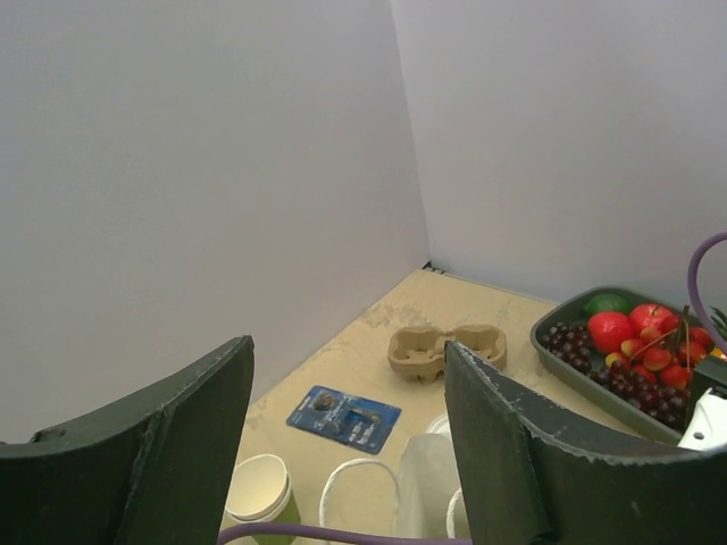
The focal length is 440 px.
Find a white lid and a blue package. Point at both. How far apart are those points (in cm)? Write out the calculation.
White lid: pixel (258, 487), depth ~ 57.8 cm
Blue package: pixel (359, 422), depth ~ 78.7 cm
Gap in the image plane ~ 12.9 cm
Depth gap = 78.7 - 57.8 = 20.9 cm
Straight-line distance = sqrt(gap in the image plane**2 + depth gap**2) = sqrt(12.9**2 + 20.9**2) = 24.6 cm
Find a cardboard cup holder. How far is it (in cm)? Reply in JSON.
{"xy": [415, 346], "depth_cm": 87.5}
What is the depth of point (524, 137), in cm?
88.3
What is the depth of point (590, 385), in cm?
69.8
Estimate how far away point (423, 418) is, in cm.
77.4
